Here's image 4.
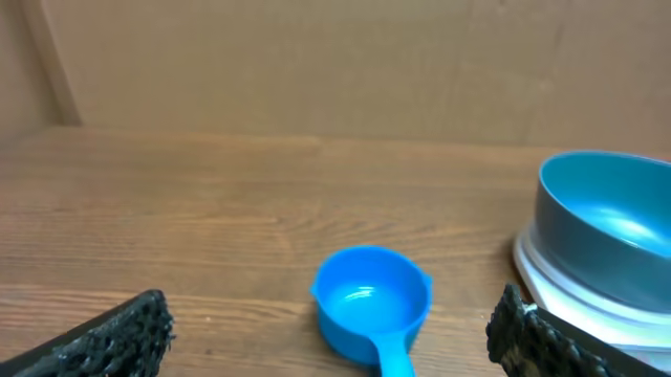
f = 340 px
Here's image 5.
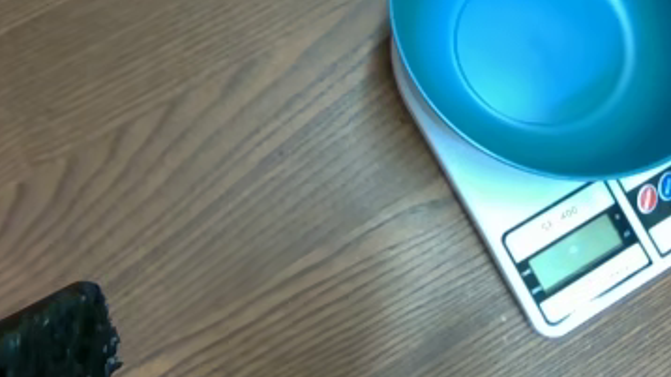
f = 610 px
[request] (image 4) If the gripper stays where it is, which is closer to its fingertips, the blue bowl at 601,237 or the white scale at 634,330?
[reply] the blue bowl
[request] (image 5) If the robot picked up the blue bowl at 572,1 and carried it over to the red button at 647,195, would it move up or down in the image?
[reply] down
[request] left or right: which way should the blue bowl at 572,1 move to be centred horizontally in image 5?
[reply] left
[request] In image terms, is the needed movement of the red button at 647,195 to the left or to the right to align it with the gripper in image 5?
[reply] left
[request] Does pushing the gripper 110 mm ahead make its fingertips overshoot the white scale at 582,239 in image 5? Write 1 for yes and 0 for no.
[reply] 0
